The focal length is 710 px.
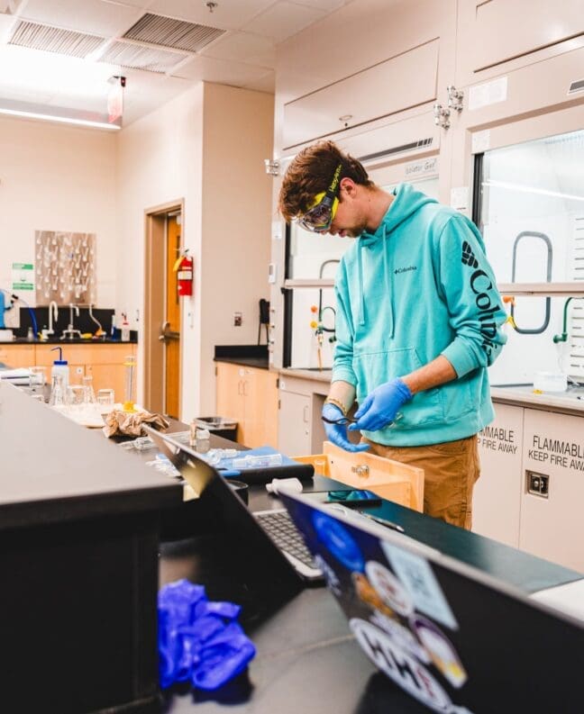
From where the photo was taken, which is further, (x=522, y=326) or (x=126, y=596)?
(x=522, y=326)

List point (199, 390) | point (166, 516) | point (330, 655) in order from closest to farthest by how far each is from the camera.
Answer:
point (330, 655), point (166, 516), point (199, 390)

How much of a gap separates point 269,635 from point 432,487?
103cm

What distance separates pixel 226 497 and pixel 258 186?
4.80 meters

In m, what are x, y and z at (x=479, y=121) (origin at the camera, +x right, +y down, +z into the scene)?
(0.78, -0.98, 2.95)

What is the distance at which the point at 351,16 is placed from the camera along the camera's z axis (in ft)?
12.4

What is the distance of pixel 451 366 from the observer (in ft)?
5.60

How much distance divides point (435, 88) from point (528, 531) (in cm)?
195

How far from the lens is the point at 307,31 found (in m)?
4.16

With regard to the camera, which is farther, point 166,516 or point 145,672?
point 166,516

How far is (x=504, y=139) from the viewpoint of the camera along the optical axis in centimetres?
288

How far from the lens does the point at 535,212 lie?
10.8ft

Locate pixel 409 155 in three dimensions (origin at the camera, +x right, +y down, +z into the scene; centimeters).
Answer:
(56, -95, 335)

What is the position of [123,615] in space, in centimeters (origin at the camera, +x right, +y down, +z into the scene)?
(-16, 24, 66)

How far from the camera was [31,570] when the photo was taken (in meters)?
0.62

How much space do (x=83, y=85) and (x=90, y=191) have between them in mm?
1378

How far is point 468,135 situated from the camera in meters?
3.03

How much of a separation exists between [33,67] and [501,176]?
3.68 m

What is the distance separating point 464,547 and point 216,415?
4.27 metres

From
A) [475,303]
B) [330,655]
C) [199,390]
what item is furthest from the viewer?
[199,390]

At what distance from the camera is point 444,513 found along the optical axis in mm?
1818

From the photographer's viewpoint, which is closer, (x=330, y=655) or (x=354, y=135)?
(x=330, y=655)

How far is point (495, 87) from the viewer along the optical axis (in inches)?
113
